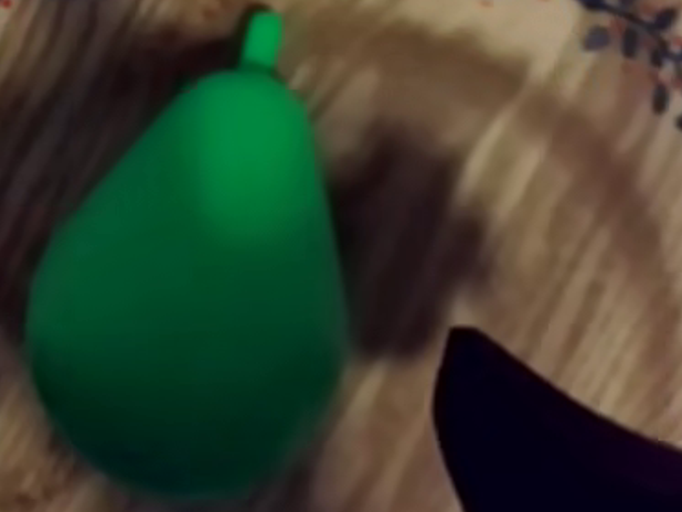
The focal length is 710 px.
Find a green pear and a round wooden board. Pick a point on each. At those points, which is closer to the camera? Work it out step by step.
Green pear: at (200, 289), depth: about 11.7 cm
Round wooden board: at (558, 130), depth: about 15.3 cm
Compare the depths: 11.7 < 15.3
Answer: green pear
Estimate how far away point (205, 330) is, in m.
0.12
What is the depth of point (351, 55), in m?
0.15
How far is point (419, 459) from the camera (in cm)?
18.0
